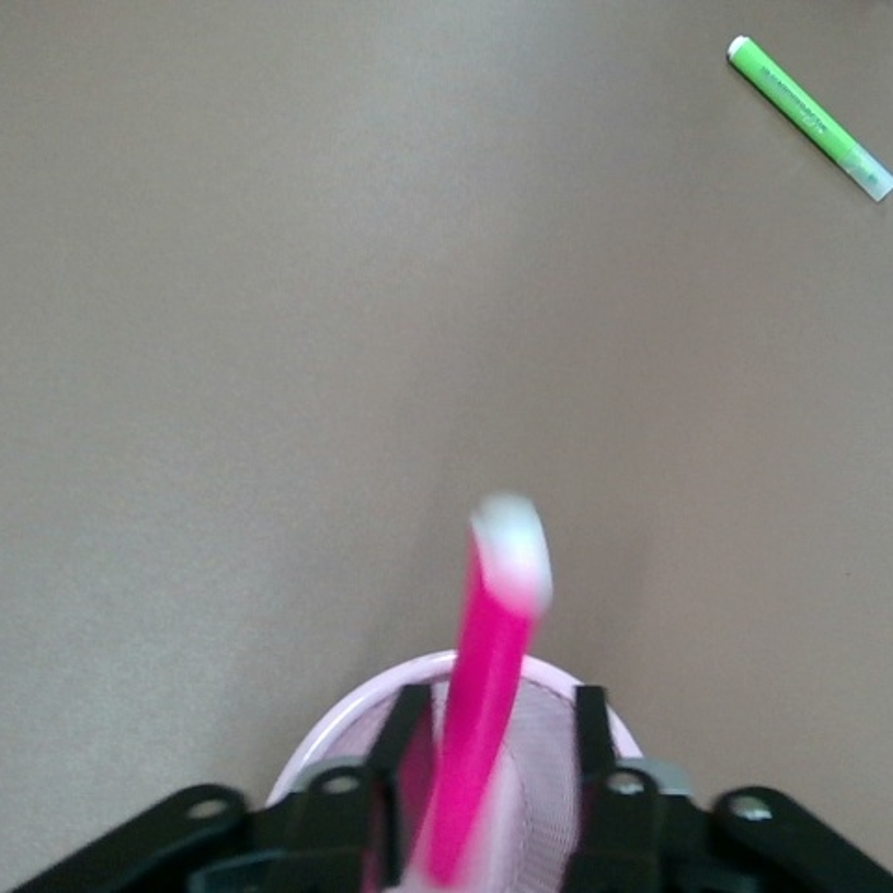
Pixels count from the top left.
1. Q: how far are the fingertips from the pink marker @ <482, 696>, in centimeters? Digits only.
1.0
